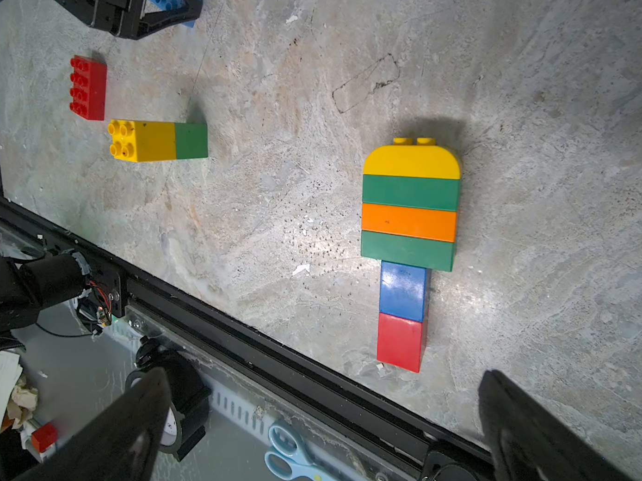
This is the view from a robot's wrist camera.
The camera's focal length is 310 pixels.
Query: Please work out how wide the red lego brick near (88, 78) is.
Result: The breadth of the red lego brick near (88, 78) is about 4 cm.
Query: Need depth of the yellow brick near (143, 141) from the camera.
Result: Relative to the camera, the yellow brick near (143, 141) sits at a depth of 27 cm.
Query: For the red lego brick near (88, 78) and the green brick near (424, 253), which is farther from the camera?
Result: Between the red lego brick near (88, 78) and the green brick near (424, 253), the greater distance from the camera belongs to the red lego brick.
